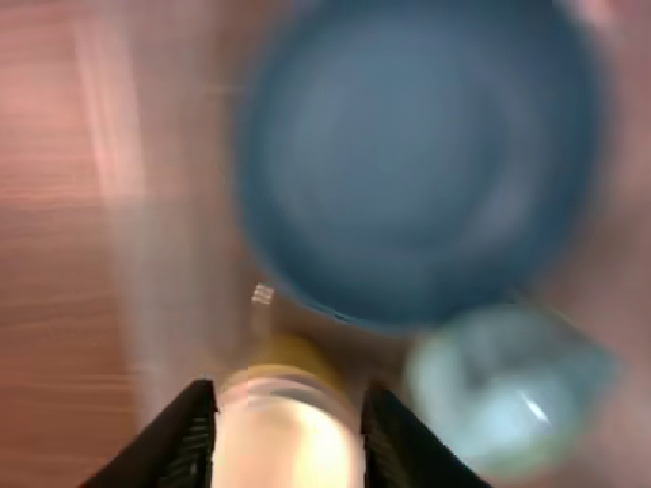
[INFO] the spot at (315, 90) depth from viewpoint: 307 millimetres
[INFO] the spot at (552, 83) depth (from camera): 287 millimetres
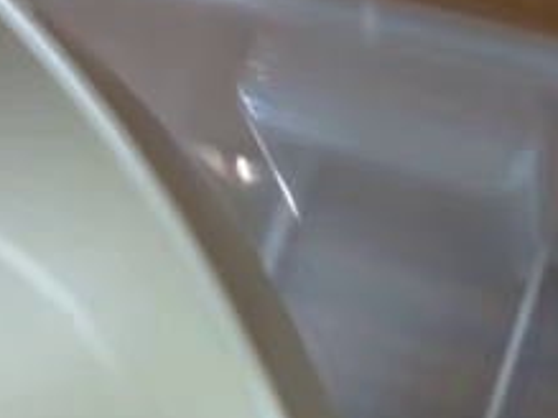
[INFO] the spot at (462, 263) depth from viewpoint: 318 millimetres
[INFO] the spot at (70, 309) depth (from camera): 132 millimetres
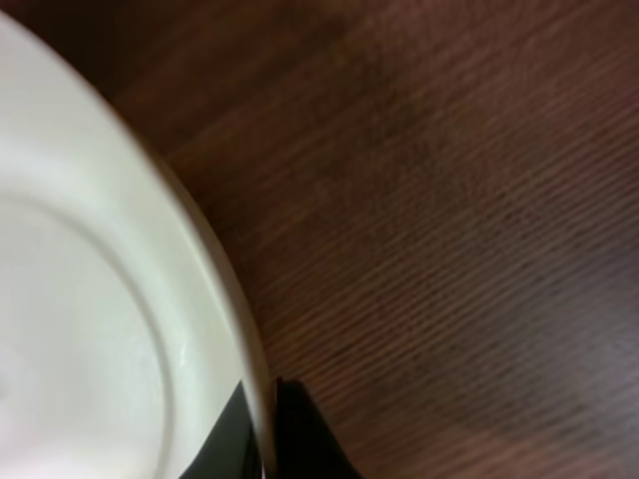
[INFO] the spot at (172, 371) depth from viewpoint: 122 millimetres
[INFO] the spot at (377, 327) depth (from camera): 123 millimetres
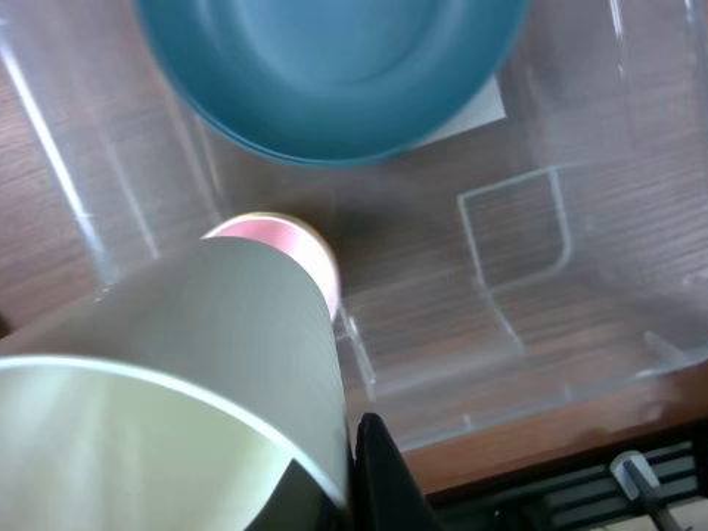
[INFO] the spot at (643, 173) depth from viewpoint: 337 millimetres
[INFO] the spot at (630, 155) depth (from camera): 334 millimetres
